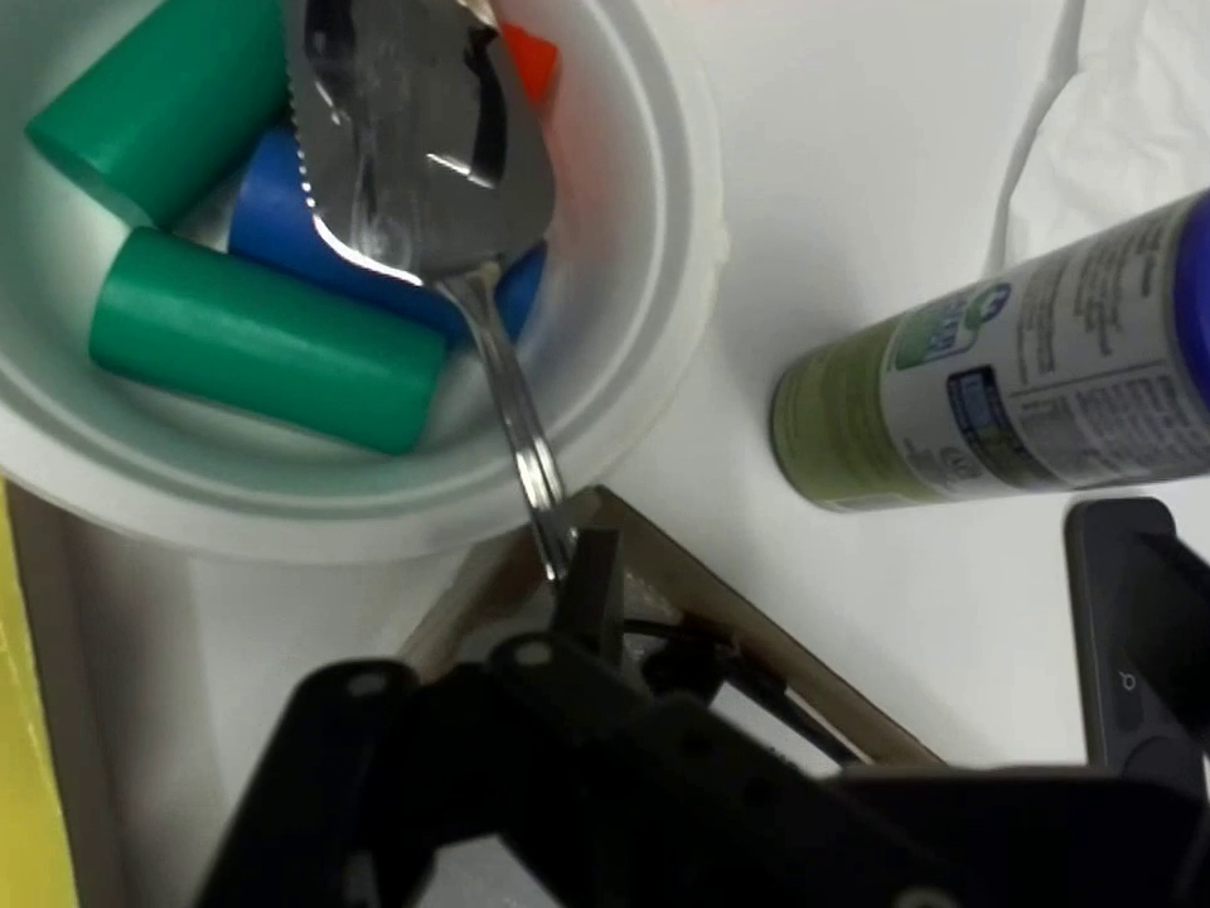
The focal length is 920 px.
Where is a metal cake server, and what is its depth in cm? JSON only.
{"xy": [429, 178], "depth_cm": 17.6}
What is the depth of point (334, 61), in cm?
17.1
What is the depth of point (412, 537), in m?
0.160
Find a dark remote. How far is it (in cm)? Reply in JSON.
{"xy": [1141, 745], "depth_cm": 30.2}
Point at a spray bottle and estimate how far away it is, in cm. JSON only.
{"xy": [1191, 348], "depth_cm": 14.5}
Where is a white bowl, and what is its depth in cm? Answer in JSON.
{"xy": [172, 468], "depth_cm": 15.2}
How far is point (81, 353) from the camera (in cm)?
16.6
